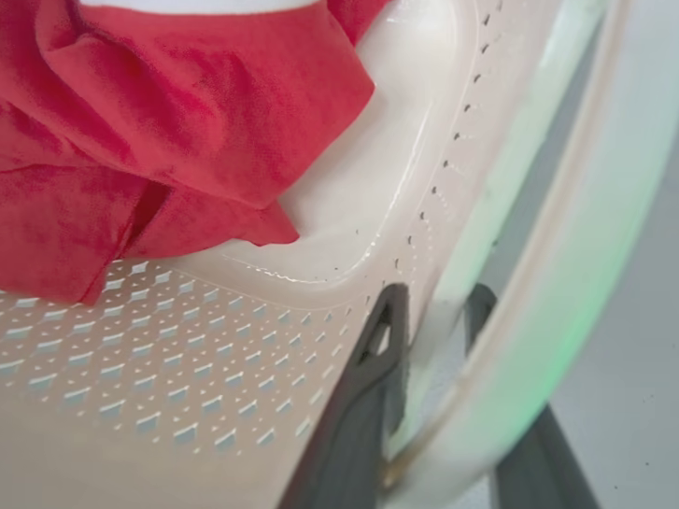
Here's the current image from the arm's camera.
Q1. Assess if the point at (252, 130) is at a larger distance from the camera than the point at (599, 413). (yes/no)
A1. no

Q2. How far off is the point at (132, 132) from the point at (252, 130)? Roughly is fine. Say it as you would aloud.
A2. four centimetres

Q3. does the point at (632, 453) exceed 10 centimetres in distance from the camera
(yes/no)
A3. yes

